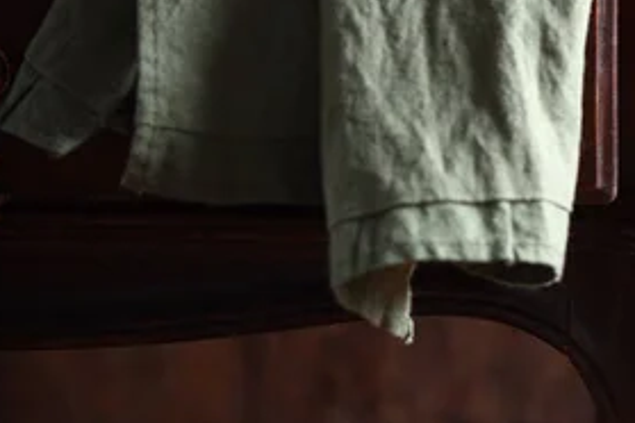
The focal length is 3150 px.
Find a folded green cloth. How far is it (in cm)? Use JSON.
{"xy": [337, 73], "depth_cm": 136.5}
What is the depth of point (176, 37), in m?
1.383
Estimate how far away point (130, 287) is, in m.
1.507
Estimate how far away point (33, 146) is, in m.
1.441
